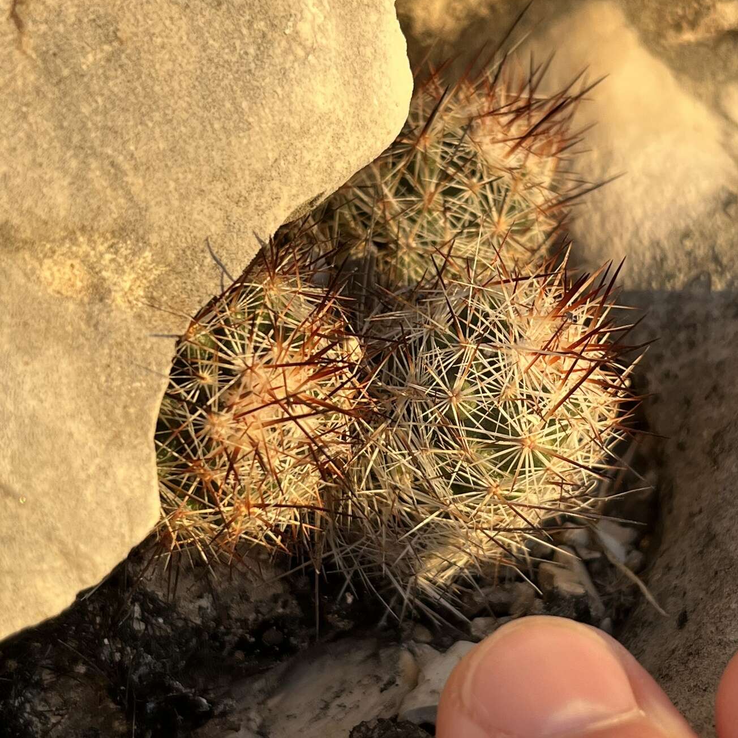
Query: Estimate the physical length of the cluster of cactus stems at 407,360 from the picture.
Options: 45 mm | 31 mm
Result: 45 mm
Query: How far is the pebble at 431,681 from me, looking through this camera?
Options: 26 mm | 55 mm | 116 mm | 13 mm
Result: 116 mm
